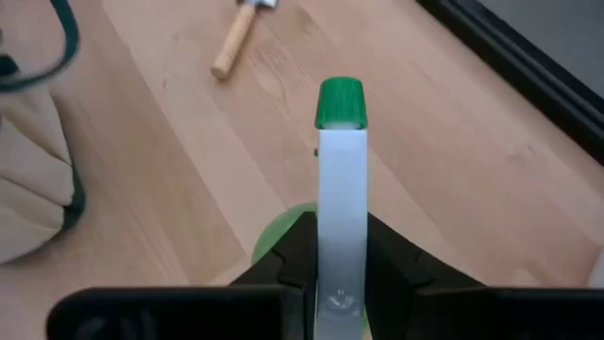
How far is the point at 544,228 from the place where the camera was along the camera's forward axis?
0.24 m

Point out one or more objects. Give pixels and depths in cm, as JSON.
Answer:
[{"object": "spray bottle", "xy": [341, 170], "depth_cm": 8.9}]

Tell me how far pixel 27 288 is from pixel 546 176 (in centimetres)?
43.1

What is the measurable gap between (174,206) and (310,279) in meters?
0.22

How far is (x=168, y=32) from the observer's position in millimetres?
332

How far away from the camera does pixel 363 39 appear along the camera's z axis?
321 millimetres

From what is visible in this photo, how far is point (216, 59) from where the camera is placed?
0.31 m

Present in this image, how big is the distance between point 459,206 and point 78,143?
345 mm

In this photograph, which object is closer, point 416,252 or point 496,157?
point 416,252

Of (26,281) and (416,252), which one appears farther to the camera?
(26,281)

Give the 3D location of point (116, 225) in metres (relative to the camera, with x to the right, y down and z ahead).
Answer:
(-0.156, 0.045, 0.252)

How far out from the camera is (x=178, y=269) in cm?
23.7

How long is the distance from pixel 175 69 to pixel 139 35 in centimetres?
6.8

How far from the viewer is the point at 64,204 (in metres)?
0.24

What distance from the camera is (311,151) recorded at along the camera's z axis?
27.3 cm

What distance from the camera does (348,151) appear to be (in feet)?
0.29

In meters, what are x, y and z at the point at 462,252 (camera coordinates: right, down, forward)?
(0.124, 0.063, 0.235)

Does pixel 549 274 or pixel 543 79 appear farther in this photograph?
pixel 543 79
